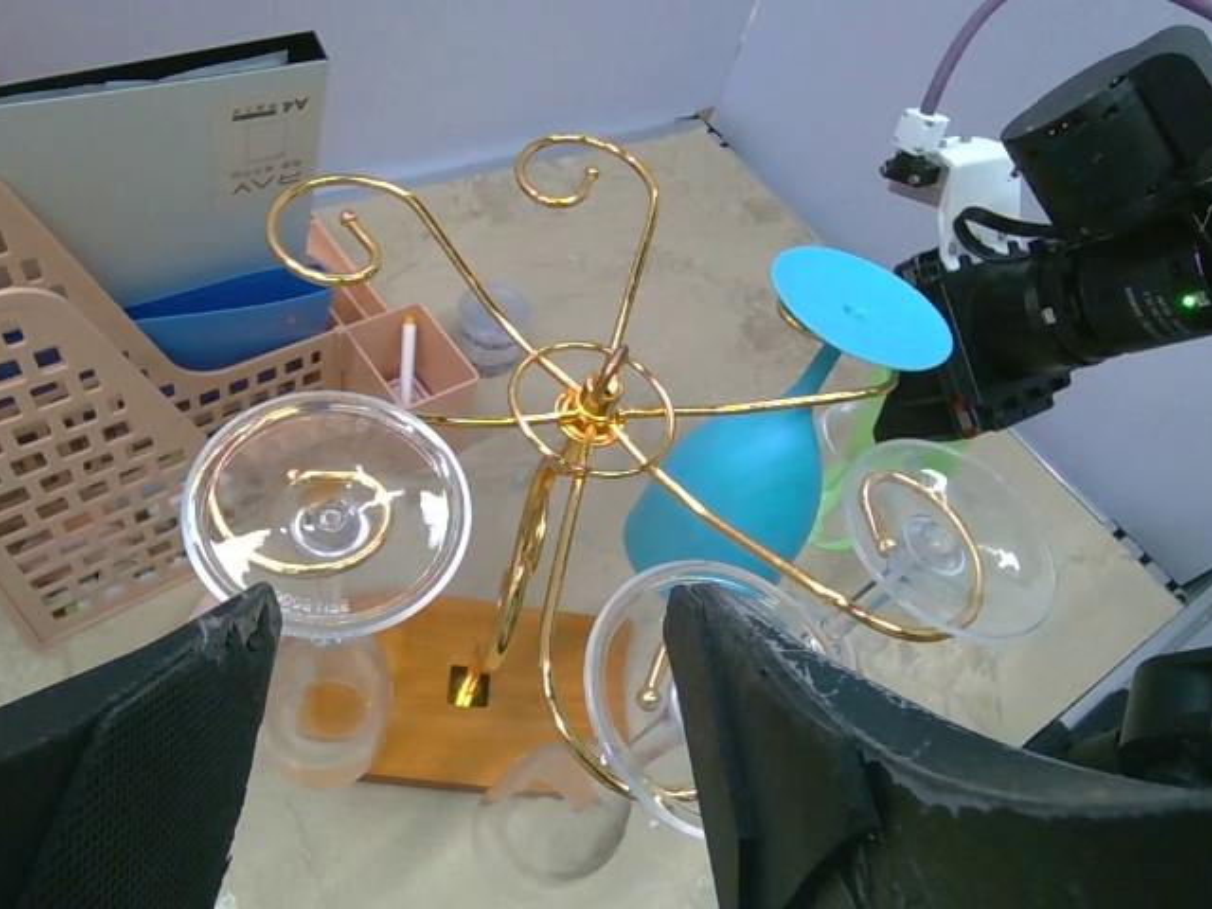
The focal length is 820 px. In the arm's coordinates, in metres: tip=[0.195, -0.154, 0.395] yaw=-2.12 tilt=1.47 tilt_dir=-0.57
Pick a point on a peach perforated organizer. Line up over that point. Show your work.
Peach perforated organizer: pixel (40, 425)
Spot straight below the gripper: below the picture
Gap right in the picture ≈ -0.189 m
Gap up in the picture ≈ 0.169 m
Picture right, in the arm's axes = (cos(yaw), sin(yaw)) = (cos(-2.12), sin(-2.12)) = (-0.522, -0.853)
Picture up, in the arm's axes = (-sin(yaw), cos(yaw)) = (0.853, -0.522)
Move = gap right × picture right + gap up × picture up = -0.189 × (-0.522, -0.853) + 0.169 × (0.853, -0.522) = (0.243, 0.073) m
Target = tip + move = (0.195, -0.154) + (0.243, 0.073) = (0.438, -0.081) m
Length of the move = √(0.243² + 0.073²) = 0.254 m
Lined up to begin with (within 0.02 m)? 0.254 ≥ 0.02, so no
